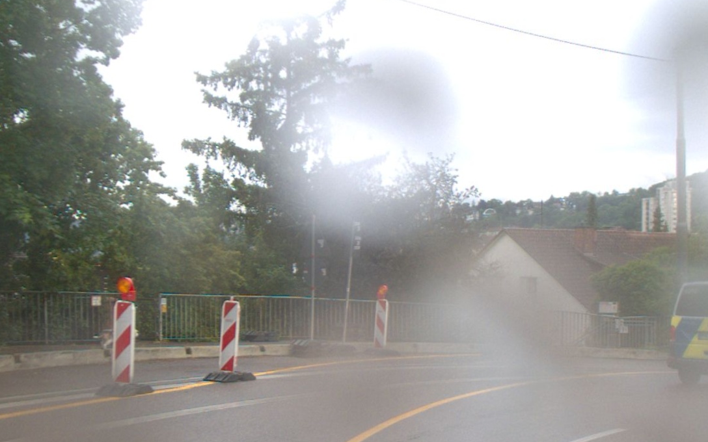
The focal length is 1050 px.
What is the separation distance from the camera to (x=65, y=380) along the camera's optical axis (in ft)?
49.1

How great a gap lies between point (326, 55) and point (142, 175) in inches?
533

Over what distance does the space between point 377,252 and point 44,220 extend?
12171 mm

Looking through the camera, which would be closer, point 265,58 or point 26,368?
point 26,368

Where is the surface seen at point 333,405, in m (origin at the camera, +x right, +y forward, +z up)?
(-0.27, 13.47, -2.27)

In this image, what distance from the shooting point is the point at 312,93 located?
3569 centimetres

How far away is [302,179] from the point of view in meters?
31.7

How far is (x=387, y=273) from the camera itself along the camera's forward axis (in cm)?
2750

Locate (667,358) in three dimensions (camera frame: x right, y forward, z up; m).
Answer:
(5.87, 20.11, -2.47)

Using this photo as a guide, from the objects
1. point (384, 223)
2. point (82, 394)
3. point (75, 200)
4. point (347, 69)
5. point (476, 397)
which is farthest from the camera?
point (347, 69)

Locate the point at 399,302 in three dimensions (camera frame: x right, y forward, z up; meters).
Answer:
(1.19, 27.89, -2.06)

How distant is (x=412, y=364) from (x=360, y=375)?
293 cm

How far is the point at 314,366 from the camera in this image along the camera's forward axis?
19134 mm

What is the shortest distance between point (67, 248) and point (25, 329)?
166 cm

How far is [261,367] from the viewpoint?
60.0 ft

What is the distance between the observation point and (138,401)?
13016mm

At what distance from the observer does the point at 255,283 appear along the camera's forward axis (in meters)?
29.0

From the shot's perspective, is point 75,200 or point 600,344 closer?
point 75,200

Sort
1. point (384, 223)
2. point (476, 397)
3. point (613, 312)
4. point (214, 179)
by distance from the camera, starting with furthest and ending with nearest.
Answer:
1. point (613, 312)
2. point (214, 179)
3. point (384, 223)
4. point (476, 397)

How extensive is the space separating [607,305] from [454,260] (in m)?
5.94

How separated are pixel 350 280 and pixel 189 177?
21.8 ft

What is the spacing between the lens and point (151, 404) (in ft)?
41.5
